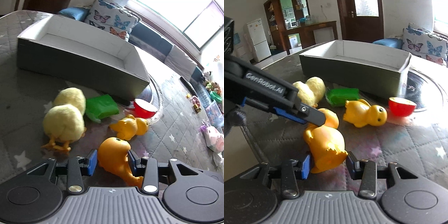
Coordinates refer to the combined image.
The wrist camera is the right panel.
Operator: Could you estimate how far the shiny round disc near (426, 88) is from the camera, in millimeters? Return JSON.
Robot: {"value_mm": 281}
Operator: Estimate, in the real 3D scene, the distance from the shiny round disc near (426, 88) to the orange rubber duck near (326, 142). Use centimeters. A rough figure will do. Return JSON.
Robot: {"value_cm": 33}
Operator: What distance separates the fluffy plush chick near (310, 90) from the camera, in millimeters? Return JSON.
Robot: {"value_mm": 240}
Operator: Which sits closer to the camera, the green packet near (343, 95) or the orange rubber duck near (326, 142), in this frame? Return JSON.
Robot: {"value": "orange rubber duck"}
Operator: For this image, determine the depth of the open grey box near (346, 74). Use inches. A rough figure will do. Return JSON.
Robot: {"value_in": 11}
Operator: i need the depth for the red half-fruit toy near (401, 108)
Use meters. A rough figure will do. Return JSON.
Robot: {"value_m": 0.20}
